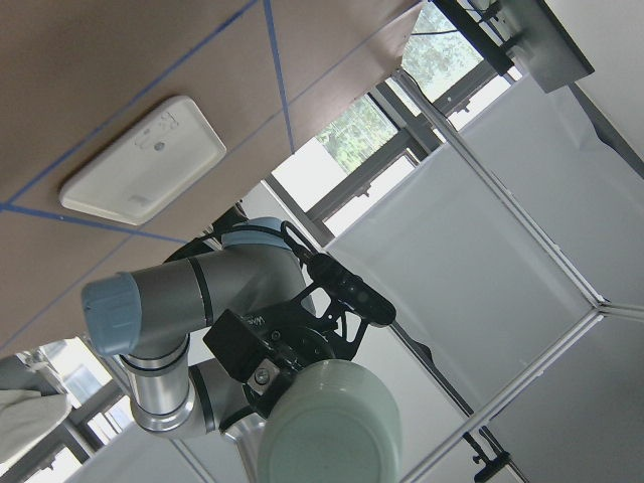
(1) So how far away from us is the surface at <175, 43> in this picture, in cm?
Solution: 51.8 centimetres
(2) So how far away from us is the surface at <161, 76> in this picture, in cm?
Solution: 55.3 centimetres
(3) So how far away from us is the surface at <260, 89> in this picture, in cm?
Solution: 78.1 centimetres
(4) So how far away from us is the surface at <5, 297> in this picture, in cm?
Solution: 75.7 centimetres
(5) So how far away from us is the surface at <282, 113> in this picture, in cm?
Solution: 95.7 centimetres
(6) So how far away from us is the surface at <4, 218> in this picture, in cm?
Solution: 56.8 centimetres
